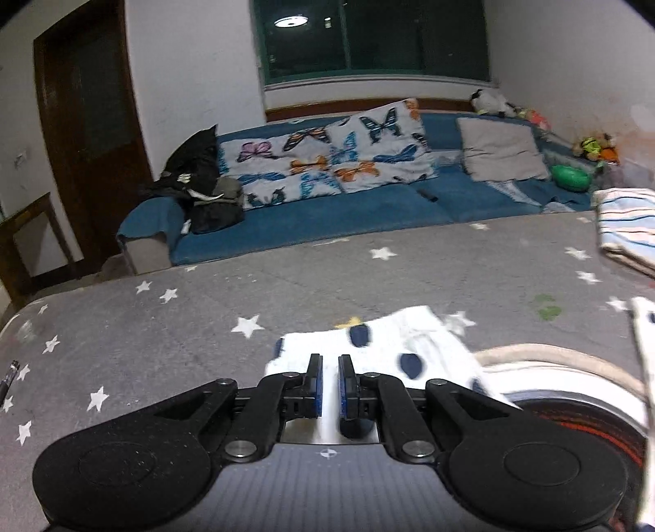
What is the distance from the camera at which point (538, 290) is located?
22.8 cm

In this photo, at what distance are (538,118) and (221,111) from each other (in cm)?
211.6

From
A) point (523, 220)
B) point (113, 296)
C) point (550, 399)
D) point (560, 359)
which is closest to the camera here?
point (550, 399)

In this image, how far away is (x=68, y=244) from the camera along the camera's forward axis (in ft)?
5.531

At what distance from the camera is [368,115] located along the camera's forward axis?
1429mm

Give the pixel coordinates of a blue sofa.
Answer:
[328, 221]

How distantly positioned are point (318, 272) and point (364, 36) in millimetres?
2465

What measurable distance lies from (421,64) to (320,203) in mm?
1771

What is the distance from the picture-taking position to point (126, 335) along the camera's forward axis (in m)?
0.237

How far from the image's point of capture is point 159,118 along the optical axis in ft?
4.585

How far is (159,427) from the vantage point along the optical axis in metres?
0.062

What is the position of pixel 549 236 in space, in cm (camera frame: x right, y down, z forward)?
(27.1, -6.4, 30.3)

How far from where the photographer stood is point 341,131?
144.5 cm

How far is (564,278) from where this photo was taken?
23.5 cm

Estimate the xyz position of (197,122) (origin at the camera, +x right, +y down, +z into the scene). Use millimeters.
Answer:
(-756, -959, 1476)

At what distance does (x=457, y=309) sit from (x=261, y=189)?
1.324 m

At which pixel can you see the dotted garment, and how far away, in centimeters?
[389,348], 18.5 centimeters

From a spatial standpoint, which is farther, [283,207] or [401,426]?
[283,207]

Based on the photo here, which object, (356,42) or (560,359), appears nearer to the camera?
(560,359)
